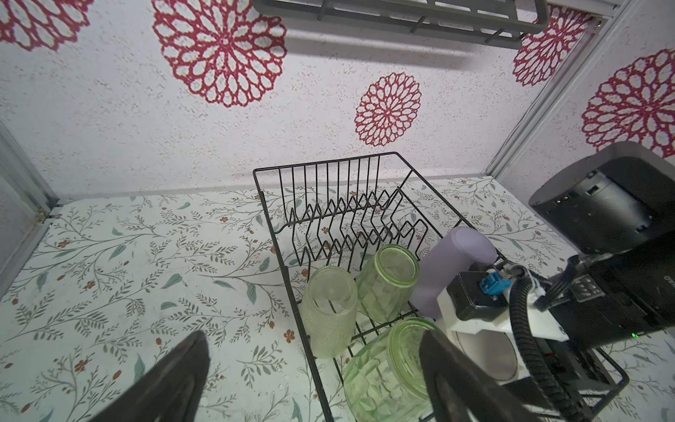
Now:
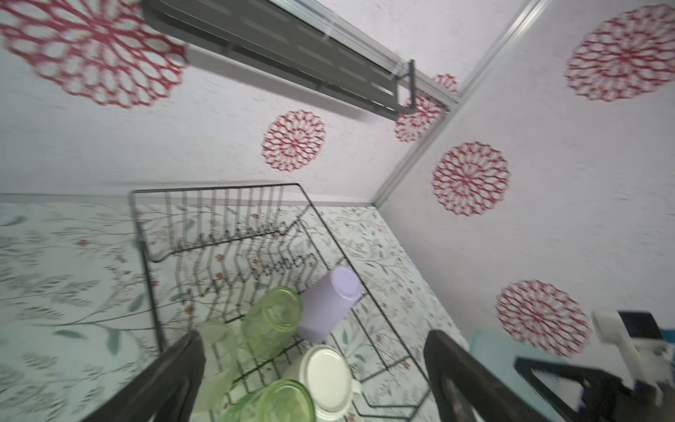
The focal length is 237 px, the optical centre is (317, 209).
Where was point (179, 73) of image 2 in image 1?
[280, 63]
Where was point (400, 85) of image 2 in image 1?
[519, 5]
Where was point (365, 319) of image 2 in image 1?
hidden
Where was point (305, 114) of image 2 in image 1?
[397, 77]
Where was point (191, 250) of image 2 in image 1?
[302, 223]
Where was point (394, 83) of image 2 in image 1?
[509, 4]
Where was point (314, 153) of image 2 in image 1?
[410, 120]
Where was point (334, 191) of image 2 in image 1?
[436, 163]
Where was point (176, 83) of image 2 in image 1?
[278, 73]
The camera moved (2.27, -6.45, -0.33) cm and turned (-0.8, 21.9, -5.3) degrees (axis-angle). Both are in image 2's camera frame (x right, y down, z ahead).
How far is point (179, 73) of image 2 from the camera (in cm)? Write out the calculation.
Match in image 1: (280, 63)
Lens distortion: small, but non-square pixels can throw off triangulation
Depth by eye ≈ 39.4 cm
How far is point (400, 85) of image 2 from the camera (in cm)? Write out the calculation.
Match in image 1: (519, 5)
Lens distortion: small, but non-square pixels can throw off triangulation
Depth by eye ≈ 55.5 cm
